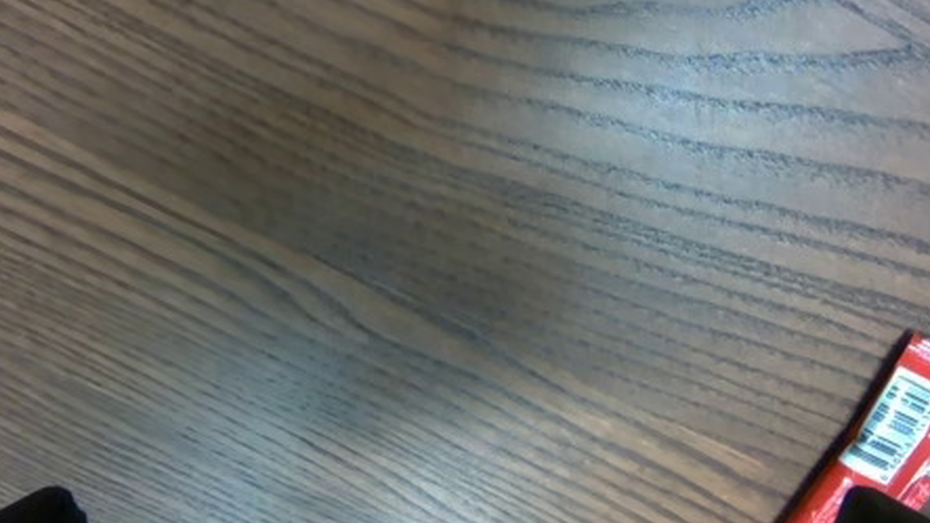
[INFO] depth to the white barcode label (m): 0.201
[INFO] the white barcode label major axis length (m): 0.033
